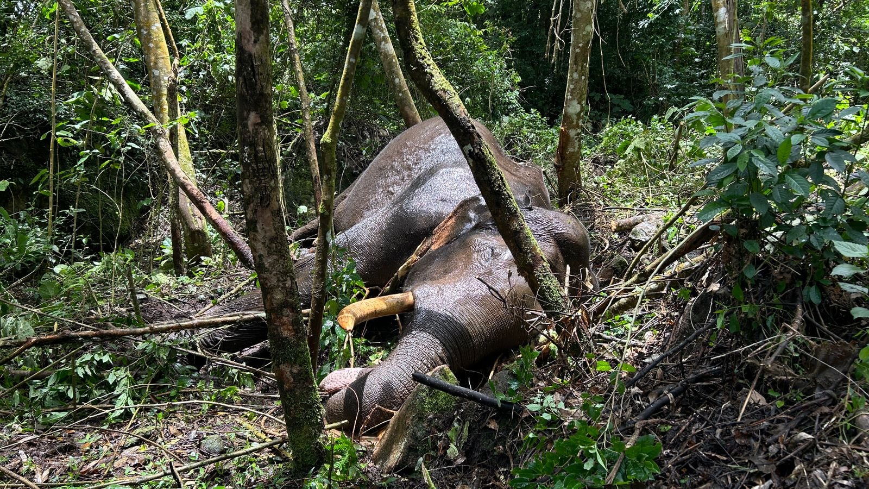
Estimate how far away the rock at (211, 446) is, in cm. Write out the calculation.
Opposite edges: (199, 447), (226, 447)
Physical size: about 15.0 cm
Apparent size = 226 - 199 = 27 px
Focal length: about 610 px
Depth = focal length * physical size / apparent size = 610 * 15.0 / 27 = 338.9 cm
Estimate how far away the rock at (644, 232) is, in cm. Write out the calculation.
Opposite edges: (629, 232), (663, 224)
Physical size: about 31.1 cm
Apparent size = sqrt((663 - 629)^2 + (232 - 224)^2) = 35 px
Depth = focal length * physical size / apparent size = 610 * 31.1 / 35 = 542.0 cm
